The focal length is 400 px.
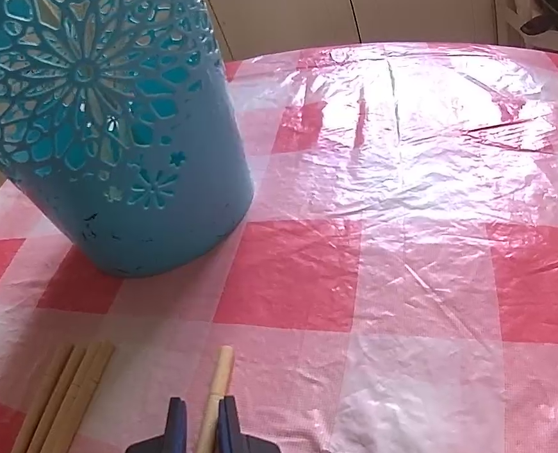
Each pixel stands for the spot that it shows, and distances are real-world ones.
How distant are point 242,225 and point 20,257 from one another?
0.504 ft

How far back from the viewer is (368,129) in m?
0.22

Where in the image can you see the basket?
[102, 98]

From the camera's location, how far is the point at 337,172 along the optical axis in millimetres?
198

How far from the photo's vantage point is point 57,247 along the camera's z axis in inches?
8.38

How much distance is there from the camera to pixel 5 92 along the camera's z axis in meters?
0.10

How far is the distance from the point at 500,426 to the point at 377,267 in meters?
0.07

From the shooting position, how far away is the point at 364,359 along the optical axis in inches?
4.84

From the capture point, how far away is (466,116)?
0.21 metres

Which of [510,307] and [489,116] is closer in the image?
[510,307]

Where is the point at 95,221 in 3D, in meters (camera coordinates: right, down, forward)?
(-0.073, -0.004, 0.147)

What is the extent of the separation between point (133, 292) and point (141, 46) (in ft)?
0.36

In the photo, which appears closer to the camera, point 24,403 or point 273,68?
point 24,403

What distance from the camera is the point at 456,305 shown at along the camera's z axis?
12.9cm

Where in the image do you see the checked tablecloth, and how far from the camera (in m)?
[429,271], 0.142 m

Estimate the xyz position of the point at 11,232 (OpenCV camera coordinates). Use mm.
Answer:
(-195, -5, 244)

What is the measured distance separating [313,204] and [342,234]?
2.5 centimetres

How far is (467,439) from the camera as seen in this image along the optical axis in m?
0.09

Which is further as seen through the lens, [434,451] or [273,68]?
[273,68]
